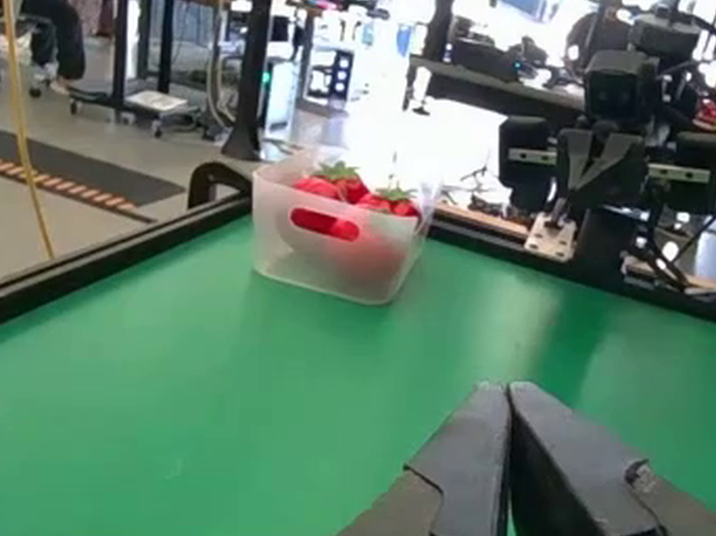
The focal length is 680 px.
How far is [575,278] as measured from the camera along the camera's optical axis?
715mm

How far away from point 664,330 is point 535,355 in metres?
0.185

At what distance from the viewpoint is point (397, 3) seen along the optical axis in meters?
4.177

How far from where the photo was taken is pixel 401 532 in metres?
0.061

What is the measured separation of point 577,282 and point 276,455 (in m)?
0.455

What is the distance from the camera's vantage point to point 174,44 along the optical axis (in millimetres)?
4703

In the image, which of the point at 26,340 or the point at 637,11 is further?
the point at 637,11

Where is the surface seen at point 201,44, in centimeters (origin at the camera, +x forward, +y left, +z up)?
(478.7, 102.6, 149.0)

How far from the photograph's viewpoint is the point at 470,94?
1.355 m

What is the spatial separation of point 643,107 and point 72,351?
0.453 meters

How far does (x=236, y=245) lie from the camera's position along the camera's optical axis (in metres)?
0.633

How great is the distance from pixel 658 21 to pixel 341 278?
1.119 ft

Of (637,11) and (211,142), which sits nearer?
(637,11)

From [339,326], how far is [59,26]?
14.692 ft

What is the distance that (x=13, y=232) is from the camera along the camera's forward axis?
2689 mm

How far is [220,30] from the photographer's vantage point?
437.9cm

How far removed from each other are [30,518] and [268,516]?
0.327 feet

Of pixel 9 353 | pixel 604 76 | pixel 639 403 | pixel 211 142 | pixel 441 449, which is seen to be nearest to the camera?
pixel 441 449

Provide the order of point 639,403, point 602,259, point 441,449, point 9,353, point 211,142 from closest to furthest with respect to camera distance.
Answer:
point 441,449
point 9,353
point 639,403
point 602,259
point 211,142

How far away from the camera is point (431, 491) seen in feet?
0.225

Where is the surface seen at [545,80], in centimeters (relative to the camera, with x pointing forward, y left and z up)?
(137.9, -38.9, 38.7)

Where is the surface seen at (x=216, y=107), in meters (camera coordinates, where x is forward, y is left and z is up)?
(4.523, 0.883, 1.017)
